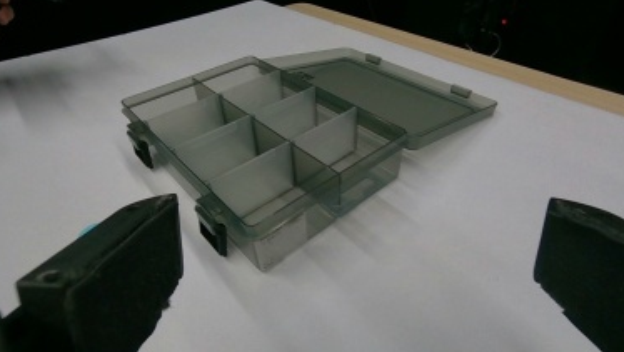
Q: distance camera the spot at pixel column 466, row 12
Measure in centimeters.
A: 132.6cm, roughly.
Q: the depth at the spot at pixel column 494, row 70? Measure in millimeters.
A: That's 434mm.
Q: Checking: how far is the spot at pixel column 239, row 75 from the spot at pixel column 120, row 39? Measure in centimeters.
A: Straight line: 30.9cm.
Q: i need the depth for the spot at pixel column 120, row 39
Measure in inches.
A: The spot at pixel column 120, row 39 sits about 21.7in away.
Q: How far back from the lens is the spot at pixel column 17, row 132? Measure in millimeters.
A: Looks like 354mm.
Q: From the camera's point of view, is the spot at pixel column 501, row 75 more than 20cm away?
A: yes
